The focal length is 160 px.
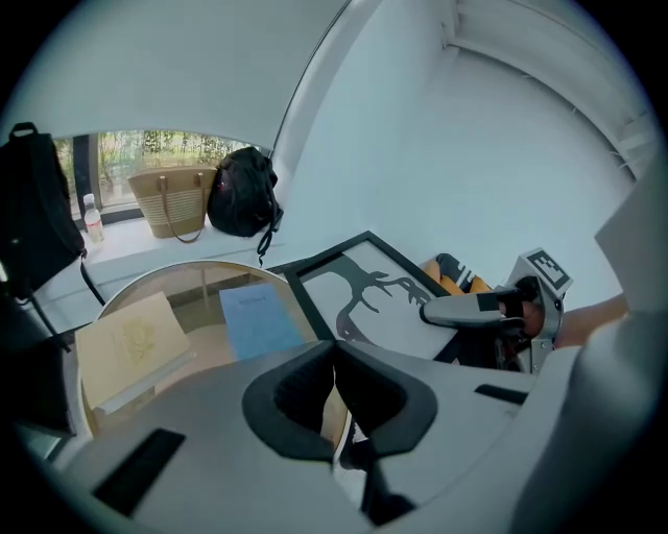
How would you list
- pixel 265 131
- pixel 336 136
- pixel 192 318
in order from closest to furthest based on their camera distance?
pixel 192 318 < pixel 265 131 < pixel 336 136

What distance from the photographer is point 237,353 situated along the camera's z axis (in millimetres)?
270

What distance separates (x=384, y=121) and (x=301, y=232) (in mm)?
993

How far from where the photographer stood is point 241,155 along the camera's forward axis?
52.4 centimetres

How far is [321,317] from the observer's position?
159 mm

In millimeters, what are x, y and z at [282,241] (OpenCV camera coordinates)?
(-323, -143, 977)

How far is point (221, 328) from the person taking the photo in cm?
29.6

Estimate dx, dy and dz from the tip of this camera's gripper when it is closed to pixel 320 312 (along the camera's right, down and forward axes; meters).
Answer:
(-0.021, -0.002, 0.054)

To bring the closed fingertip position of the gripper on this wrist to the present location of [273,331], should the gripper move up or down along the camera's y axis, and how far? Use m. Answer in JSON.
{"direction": "down", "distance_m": 0.106}

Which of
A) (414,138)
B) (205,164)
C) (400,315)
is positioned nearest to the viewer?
(400,315)

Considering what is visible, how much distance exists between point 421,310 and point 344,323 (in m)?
0.084

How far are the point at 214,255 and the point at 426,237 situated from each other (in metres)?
1.621

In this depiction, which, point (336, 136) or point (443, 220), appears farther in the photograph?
point (443, 220)

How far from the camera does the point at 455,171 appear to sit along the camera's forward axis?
3.503 feet

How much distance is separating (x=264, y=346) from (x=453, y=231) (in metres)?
1.600

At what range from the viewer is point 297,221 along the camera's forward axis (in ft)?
3.161

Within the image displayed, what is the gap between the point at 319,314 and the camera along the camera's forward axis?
16.2cm

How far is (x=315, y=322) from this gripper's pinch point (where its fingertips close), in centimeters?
5.2

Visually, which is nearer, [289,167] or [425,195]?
[289,167]

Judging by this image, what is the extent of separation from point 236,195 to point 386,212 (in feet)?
4.491

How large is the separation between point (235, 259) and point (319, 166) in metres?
0.686

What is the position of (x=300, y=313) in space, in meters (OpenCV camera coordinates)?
(-0.094, 0.141, 0.433)

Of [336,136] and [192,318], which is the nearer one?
[192,318]

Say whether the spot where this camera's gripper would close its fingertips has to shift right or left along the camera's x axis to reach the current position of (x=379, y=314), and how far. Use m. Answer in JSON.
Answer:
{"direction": "right", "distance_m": 0.041}

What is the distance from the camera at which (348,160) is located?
899 millimetres

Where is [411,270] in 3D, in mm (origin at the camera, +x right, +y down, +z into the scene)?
(102, 9, 194)

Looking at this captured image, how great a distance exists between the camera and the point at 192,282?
0.351 m
